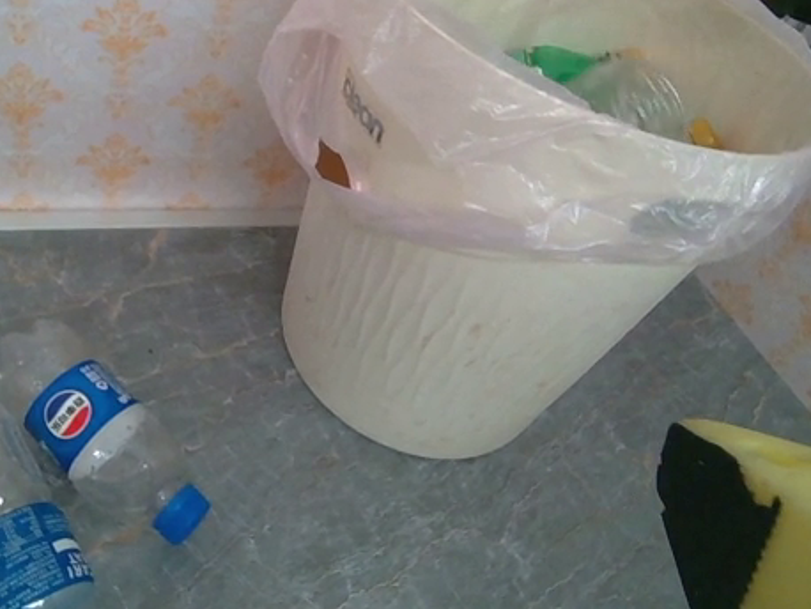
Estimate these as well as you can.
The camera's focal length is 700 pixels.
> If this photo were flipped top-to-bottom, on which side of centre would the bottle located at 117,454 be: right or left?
Left
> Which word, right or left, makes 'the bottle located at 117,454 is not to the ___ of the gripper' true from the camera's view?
Right
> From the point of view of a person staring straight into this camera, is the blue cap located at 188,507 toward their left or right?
Right
